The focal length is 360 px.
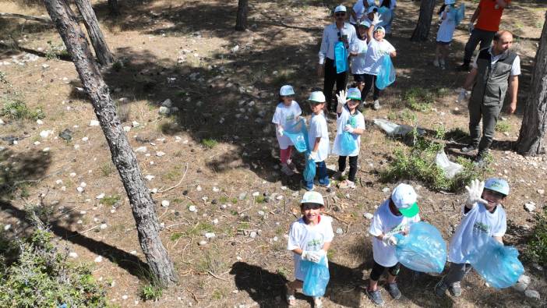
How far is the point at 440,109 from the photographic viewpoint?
26.0 feet

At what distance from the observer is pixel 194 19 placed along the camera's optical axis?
42.2 feet

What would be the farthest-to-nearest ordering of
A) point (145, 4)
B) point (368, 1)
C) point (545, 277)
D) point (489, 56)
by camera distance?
1. point (145, 4)
2. point (368, 1)
3. point (489, 56)
4. point (545, 277)

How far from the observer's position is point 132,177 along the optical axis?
13.3 feet

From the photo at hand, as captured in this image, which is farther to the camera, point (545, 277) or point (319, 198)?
point (545, 277)

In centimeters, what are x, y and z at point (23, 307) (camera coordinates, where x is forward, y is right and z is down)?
(352, -244, 150)

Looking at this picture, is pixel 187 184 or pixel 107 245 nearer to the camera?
pixel 107 245

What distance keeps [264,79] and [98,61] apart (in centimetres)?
465

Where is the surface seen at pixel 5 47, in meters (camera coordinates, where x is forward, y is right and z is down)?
(10.73, -7.99, -3.18)

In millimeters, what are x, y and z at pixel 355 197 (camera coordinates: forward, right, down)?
(5902, 1347, 715)

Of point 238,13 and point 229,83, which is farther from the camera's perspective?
point 238,13

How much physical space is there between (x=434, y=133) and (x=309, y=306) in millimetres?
4566

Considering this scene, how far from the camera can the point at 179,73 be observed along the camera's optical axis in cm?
948

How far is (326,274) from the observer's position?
3998 millimetres

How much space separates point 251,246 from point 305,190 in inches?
55.2

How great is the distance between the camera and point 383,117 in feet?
25.3

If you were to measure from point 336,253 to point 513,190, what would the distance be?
10.7 feet

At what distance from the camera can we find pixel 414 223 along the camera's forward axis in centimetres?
384

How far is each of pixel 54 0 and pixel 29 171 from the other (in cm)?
445

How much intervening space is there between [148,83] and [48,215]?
419 centimetres

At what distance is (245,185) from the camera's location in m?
6.21

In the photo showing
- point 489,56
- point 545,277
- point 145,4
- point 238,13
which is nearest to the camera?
point 545,277

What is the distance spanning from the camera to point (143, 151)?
696 cm
